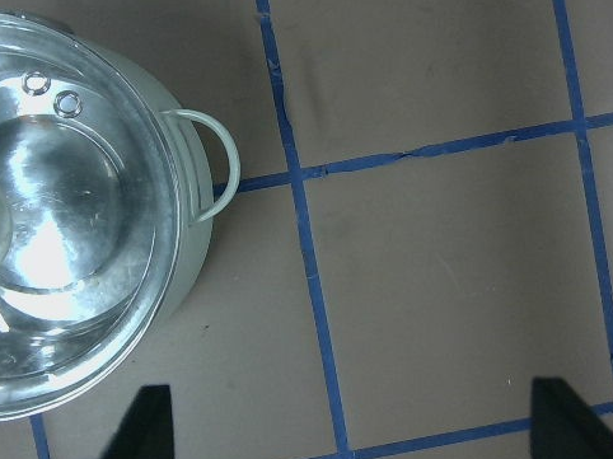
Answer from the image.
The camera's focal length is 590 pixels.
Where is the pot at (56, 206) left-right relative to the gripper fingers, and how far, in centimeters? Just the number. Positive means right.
-18.9
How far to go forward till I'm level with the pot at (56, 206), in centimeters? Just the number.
26.4
